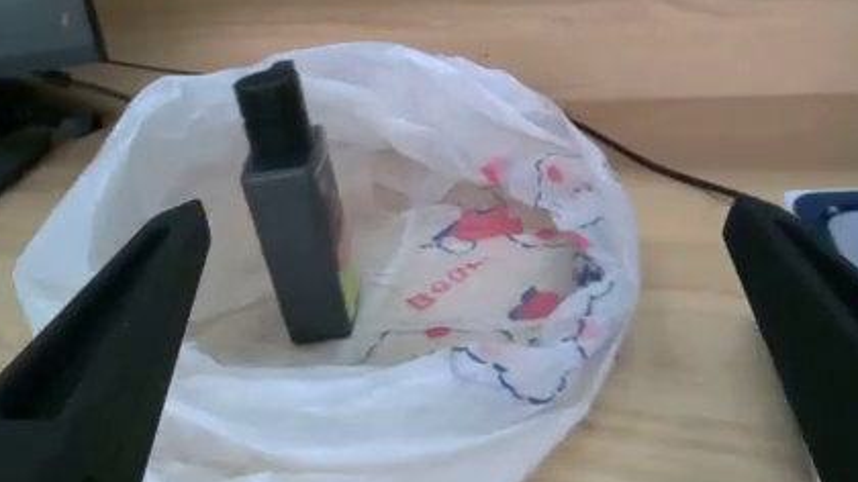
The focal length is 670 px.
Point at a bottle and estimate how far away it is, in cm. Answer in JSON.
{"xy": [291, 188], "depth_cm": 31.6}
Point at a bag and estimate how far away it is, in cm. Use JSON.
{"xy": [350, 448], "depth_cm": 25.9}
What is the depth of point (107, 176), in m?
0.32
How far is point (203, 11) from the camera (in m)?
0.65
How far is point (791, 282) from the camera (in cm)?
10.1
